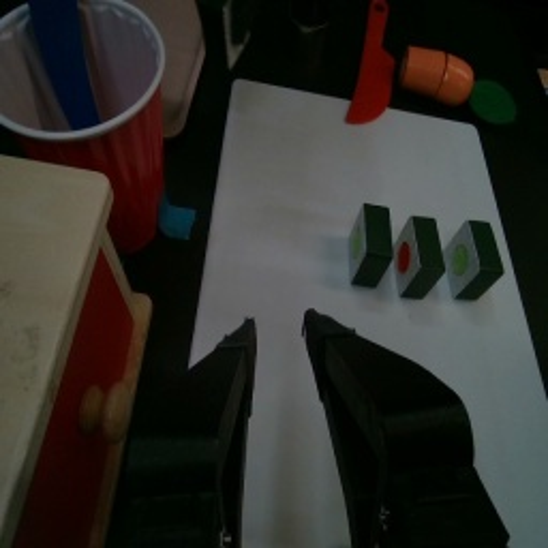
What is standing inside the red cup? A blue object
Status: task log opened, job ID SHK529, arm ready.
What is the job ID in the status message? SHK529
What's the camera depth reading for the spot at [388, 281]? about 26.1 centimetres
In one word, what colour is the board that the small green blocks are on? White
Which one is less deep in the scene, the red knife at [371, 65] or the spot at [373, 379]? the spot at [373, 379]
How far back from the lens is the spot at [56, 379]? about 12.4 centimetres
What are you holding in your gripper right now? Nothing, it's empty
